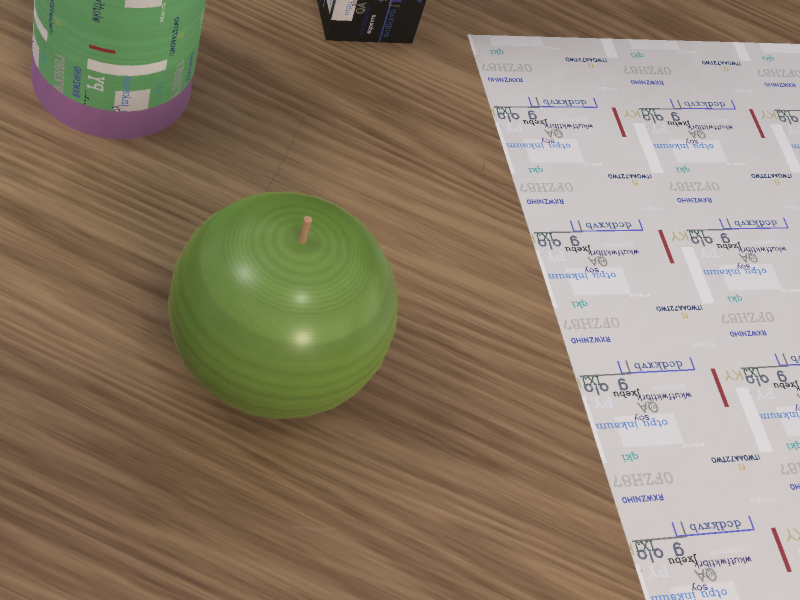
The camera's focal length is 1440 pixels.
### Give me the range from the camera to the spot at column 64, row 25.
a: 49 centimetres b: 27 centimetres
a: 49 centimetres

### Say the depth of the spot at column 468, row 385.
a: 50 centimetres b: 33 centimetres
a: 50 centimetres

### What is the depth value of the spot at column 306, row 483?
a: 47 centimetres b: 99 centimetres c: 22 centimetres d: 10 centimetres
a: 47 centimetres

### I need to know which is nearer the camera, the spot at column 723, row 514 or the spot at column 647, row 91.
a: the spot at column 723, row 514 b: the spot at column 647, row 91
a: the spot at column 723, row 514

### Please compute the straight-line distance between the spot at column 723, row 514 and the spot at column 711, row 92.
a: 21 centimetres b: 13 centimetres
a: 21 centimetres

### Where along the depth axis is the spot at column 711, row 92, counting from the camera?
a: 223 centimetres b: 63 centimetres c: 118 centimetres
b: 63 centimetres

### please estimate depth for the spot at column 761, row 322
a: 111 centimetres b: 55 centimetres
b: 55 centimetres

